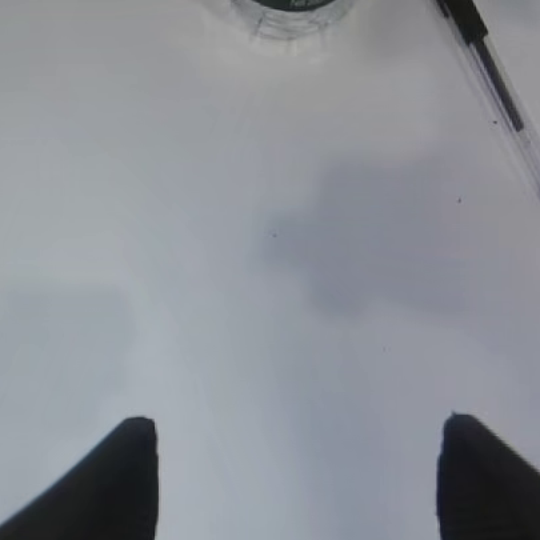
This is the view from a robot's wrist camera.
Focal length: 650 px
Operator: What is the current distance between the fingertips and the bottle at (275, 15), in cm? Digits only.
Robot: 21.0
